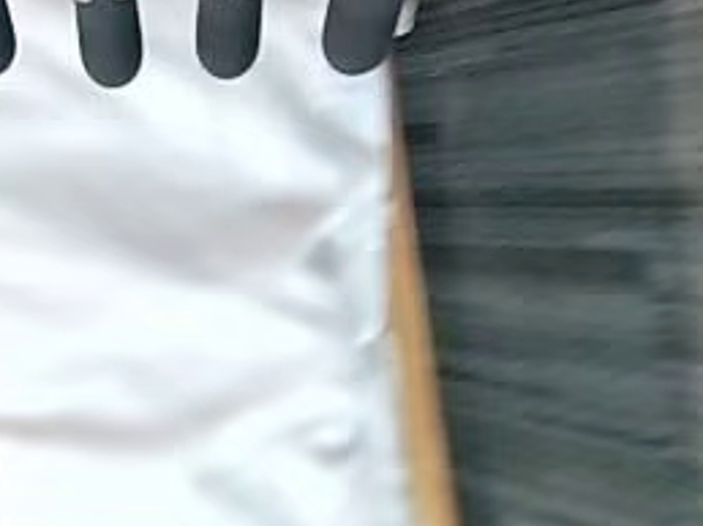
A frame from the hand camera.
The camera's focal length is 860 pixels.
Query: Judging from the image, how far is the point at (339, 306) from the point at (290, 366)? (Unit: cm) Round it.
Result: 5 centimetres
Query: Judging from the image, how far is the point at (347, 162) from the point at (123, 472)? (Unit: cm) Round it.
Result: 20 centimetres
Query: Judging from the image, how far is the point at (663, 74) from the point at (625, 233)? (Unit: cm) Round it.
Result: 13 centimetres
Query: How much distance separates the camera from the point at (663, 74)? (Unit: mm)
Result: 744 millimetres
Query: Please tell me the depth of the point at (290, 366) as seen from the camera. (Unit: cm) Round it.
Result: 44 centimetres
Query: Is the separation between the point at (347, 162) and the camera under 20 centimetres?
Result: no
